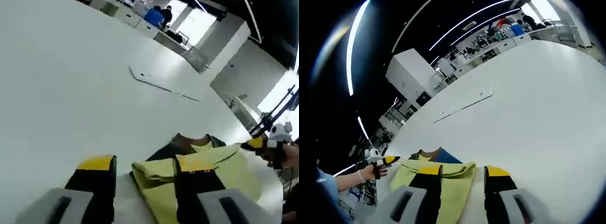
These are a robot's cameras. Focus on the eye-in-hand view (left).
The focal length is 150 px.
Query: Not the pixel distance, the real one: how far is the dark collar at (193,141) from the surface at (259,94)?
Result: About 4752mm.
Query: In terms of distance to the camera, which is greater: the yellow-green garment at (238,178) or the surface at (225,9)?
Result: The surface at (225,9).
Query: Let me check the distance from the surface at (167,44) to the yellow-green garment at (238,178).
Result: About 2613mm.
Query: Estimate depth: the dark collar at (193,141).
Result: About 271mm.
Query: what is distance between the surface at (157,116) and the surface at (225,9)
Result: About 4976mm.
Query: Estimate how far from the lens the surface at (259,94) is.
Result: About 3685mm.
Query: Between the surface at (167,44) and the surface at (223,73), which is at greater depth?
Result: The surface at (223,73).
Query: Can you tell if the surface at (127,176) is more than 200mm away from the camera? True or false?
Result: False.
